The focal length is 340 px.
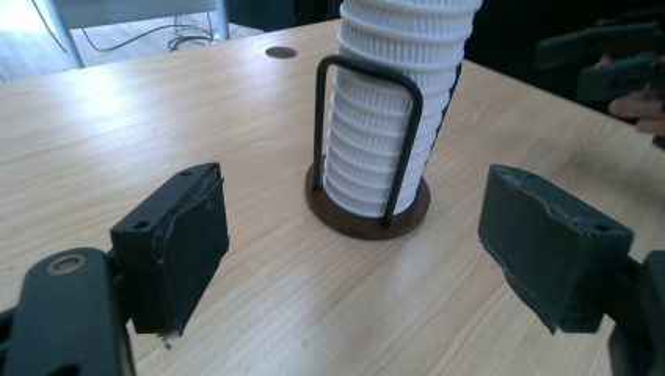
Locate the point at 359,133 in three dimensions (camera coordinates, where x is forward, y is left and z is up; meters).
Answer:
(0.222, -0.018, 0.036)

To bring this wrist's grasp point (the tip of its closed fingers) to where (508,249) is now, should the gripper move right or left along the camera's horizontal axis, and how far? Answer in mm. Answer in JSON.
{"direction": "right", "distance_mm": 43}

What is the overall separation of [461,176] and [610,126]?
273 millimetres

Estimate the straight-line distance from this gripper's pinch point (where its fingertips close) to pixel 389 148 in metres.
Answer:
0.121

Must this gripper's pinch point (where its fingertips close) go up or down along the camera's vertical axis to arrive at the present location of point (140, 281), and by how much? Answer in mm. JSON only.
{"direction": "down", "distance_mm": 24}

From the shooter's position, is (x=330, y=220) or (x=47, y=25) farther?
(x=47, y=25)

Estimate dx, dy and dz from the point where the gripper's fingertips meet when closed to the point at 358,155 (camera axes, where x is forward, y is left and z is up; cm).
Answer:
(12.5, -1.3, 1.8)

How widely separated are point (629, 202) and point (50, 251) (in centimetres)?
49.2

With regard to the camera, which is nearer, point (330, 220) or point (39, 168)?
point (330, 220)

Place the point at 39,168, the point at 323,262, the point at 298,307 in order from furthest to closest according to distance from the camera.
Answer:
1. the point at 39,168
2. the point at 323,262
3. the point at 298,307

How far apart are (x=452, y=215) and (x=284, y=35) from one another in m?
0.444

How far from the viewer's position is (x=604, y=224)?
0.229ft

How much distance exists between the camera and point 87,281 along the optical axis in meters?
0.061

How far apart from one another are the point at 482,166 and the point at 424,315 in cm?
19.1

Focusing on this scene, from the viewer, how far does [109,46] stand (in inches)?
75.78

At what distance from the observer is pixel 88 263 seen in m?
0.065

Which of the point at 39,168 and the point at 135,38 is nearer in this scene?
the point at 39,168

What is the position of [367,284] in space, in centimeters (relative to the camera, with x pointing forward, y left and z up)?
(23.5, -2.4, -6.6)

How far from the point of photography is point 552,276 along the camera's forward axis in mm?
76

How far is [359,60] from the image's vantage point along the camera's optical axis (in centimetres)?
19.3

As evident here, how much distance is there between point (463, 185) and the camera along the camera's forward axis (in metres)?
0.324

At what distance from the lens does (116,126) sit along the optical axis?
0.344m

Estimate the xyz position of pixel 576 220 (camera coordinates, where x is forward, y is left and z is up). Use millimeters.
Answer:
(72, -52, -7)

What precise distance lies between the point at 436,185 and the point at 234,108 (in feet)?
0.779

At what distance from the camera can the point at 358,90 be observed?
205 millimetres

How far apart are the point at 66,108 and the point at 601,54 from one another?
53.7cm

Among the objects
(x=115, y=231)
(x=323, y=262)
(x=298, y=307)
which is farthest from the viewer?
(x=323, y=262)
